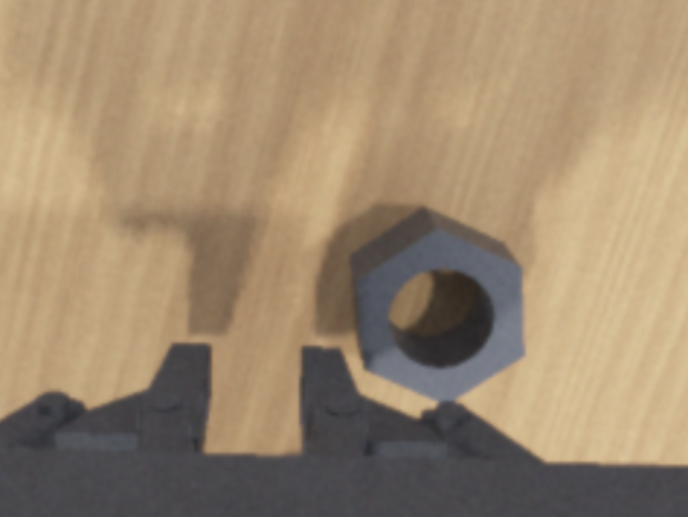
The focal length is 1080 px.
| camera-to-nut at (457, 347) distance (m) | 0.179 |
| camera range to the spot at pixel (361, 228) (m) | 0.179 |
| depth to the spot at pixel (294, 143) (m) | 0.174 |
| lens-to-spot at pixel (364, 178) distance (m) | 0.177 |
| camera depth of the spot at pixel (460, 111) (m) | 0.174 |
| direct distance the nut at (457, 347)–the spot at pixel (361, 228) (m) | 0.025 |
